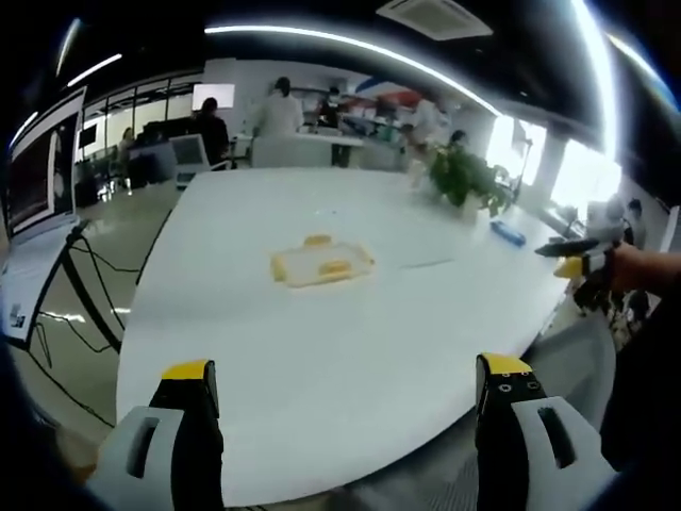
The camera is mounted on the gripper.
point (221, 245) distance to camera = 44 cm.
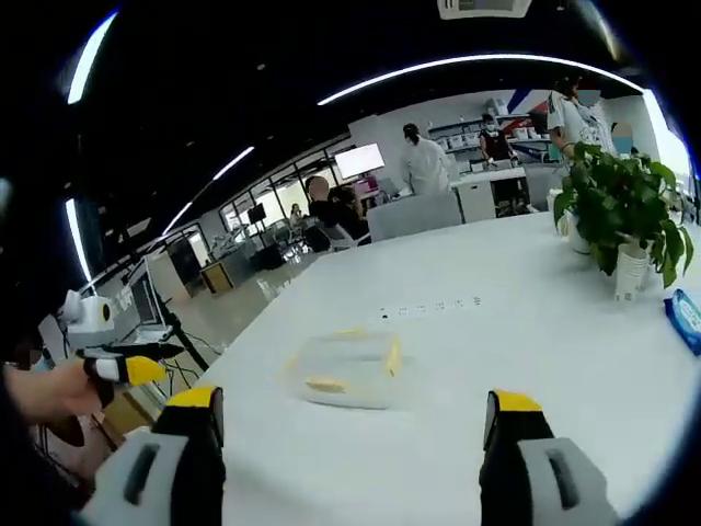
point (260, 210) distance to camera = 447 cm.
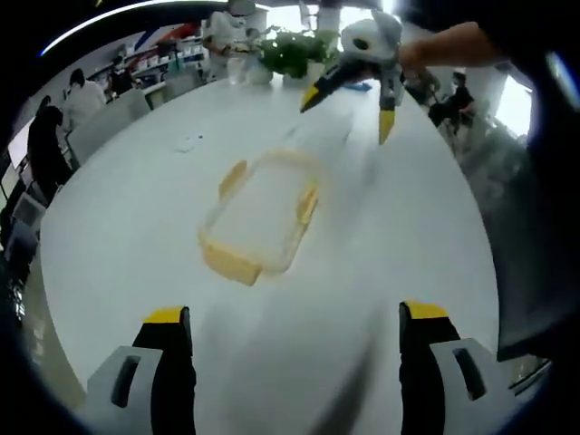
point (141, 302) distance to camera = 14 cm.
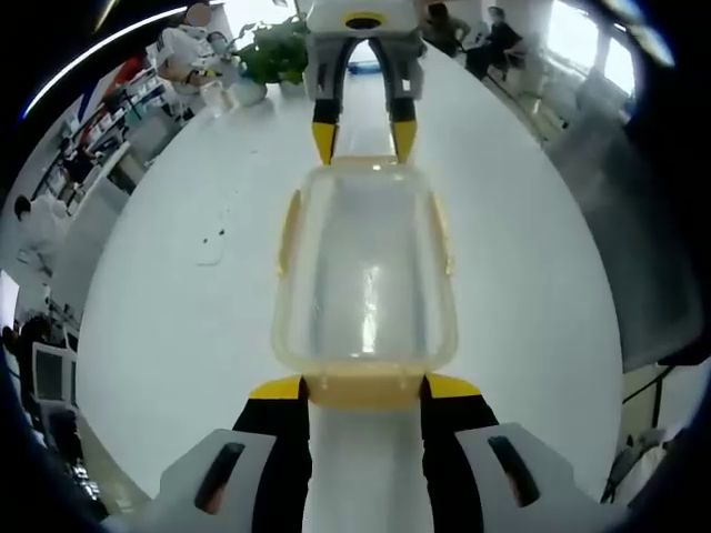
point (477, 99) distance to camera = 45 cm.
